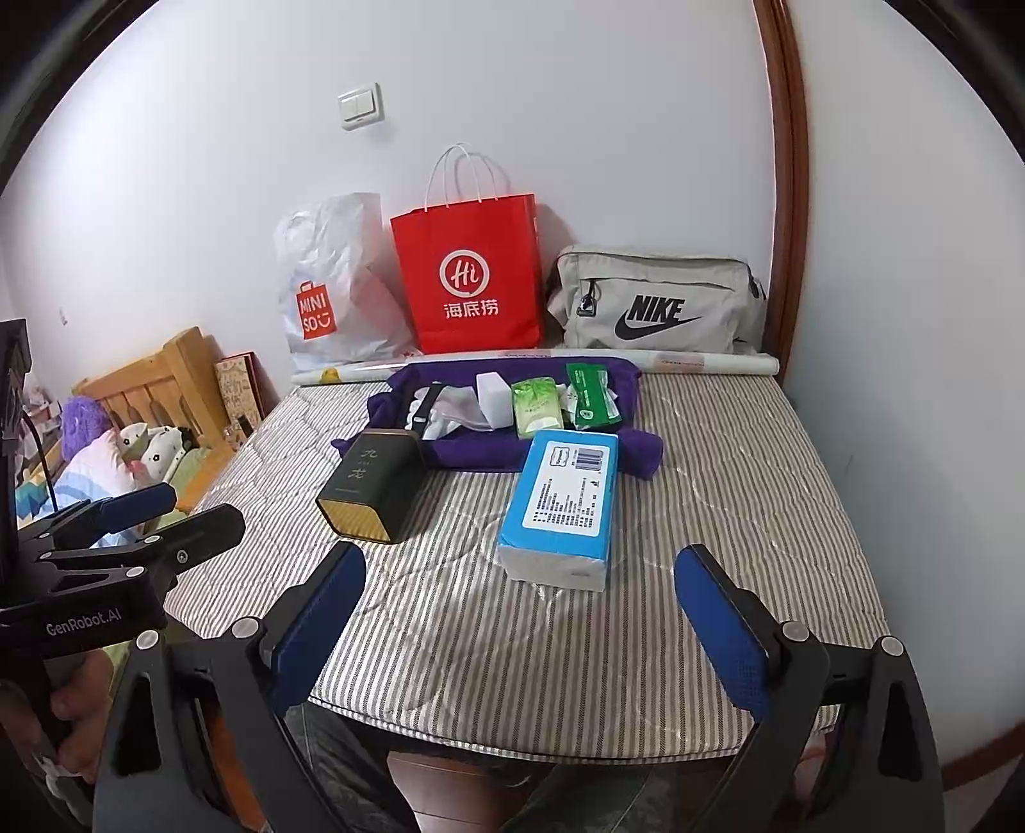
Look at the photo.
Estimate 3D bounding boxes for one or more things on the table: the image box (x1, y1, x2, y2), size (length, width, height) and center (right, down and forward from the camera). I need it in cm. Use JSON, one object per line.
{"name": "blue white box", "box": [496, 430, 618, 591], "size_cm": [15.1, 8.9, 6.2], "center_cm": [5.0, 8.9, 36.5]}

